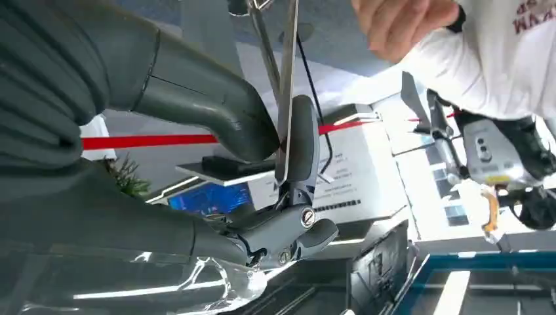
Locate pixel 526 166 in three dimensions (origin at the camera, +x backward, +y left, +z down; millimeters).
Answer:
(-1356, -1200, 33)

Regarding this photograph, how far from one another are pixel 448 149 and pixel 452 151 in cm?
2.6

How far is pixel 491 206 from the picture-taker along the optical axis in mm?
1544

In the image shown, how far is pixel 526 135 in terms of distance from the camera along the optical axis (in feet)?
4.474

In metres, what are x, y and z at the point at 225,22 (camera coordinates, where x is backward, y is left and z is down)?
(-1.415, 0.263, -0.685)

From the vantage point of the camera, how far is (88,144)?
0.809 meters

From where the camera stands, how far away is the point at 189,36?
51.32 inches

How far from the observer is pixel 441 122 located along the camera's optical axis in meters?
1.767

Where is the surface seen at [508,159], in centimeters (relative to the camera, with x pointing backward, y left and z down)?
(-140.2, -114.9, 0.2)

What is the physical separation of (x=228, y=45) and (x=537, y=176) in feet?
5.289

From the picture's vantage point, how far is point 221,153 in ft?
3.907

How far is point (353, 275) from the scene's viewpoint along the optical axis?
8.177 ft

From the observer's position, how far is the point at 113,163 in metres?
2.744

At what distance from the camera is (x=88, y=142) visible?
0.809m
